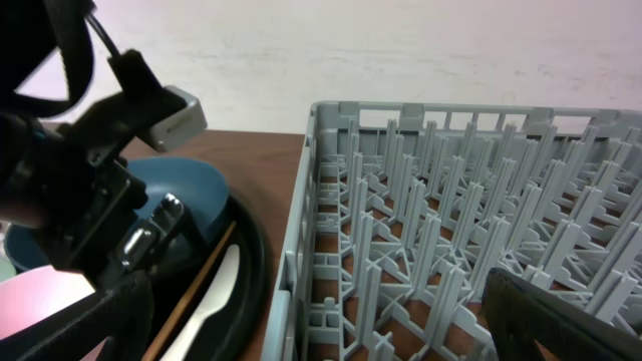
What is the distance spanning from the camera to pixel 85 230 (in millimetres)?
193

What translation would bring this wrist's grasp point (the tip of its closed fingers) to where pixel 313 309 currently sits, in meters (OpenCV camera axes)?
(-0.003, 0.073, 0.173)

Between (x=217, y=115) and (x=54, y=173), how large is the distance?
0.461 metres

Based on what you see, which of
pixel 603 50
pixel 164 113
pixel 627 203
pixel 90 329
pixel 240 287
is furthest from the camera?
pixel 603 50

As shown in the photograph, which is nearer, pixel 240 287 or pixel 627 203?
pixel 240 287

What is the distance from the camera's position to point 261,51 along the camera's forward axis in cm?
56.0

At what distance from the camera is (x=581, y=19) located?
0.492m

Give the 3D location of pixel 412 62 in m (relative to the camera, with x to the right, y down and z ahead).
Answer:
(0.159, -0.195, 0.543)

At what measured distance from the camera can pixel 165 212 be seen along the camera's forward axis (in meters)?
0.215

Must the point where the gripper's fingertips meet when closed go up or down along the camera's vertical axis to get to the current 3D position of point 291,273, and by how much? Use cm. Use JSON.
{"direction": "down", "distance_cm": 2.3}

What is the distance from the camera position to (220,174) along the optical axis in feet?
1.234

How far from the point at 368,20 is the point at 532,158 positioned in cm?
31.8

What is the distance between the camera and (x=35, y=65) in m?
0.159

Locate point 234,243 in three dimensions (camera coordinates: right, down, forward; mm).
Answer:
(-89, 68, 347)

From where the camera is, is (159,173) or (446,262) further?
(159,173)

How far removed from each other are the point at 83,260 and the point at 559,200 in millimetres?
508

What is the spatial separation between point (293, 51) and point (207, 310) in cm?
43.4

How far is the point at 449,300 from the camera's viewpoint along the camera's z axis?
9.28 inches

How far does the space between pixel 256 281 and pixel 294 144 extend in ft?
1.082

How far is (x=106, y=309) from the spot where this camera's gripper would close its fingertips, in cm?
5.3

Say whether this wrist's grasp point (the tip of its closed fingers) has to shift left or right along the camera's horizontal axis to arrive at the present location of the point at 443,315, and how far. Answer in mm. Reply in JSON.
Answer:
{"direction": "right", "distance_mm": 95}

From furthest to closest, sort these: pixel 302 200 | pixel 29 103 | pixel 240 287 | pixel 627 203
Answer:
pixel 627 203 → pixel 240 287 → pixel 302 200 → pixel 29 103

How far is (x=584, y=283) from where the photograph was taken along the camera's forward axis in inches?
12.05

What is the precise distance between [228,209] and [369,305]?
22.1cm

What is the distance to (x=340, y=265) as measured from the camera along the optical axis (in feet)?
1.019

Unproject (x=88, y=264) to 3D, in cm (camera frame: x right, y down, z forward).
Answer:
(-13.9, 5.2, 19.5)

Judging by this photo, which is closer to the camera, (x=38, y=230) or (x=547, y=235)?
(x=38, y=230)
